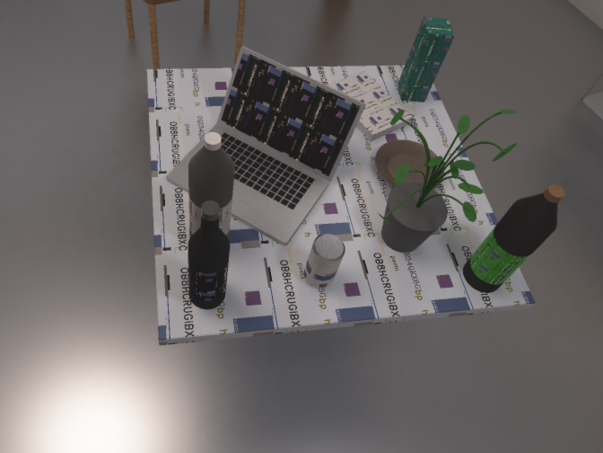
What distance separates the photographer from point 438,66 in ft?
4.820

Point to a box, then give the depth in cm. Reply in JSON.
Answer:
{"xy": [425, 58], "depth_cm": 144.5}

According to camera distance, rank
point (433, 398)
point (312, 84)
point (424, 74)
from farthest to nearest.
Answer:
point (433, 398)
point (424, 74)
point (312, 84)

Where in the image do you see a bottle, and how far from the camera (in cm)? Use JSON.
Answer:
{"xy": [513, 240], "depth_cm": 108.4}

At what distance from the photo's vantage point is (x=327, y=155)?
4.310ft

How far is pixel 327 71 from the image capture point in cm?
158.5

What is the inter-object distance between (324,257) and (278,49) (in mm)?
1832

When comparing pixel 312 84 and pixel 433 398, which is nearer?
pixel 312 84

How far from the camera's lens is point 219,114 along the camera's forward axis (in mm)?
1376

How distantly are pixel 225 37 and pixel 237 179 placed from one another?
159.4cm

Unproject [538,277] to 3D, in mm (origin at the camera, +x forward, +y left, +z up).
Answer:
(2120, -894, -191)

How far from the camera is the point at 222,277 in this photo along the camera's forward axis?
1.023m

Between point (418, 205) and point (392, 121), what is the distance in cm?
22.4

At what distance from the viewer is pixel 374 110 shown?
1.484 metres

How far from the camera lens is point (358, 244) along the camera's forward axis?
1.258 m

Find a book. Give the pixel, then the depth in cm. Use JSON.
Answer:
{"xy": [375, 107], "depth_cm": 149.1}

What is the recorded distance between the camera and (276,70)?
4.225 feet

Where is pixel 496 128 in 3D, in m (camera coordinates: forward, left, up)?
(2.565, -0.894, 0.452)

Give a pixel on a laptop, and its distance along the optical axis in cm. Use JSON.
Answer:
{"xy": [278, 143], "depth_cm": 134.7}

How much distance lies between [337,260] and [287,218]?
215 millimetres
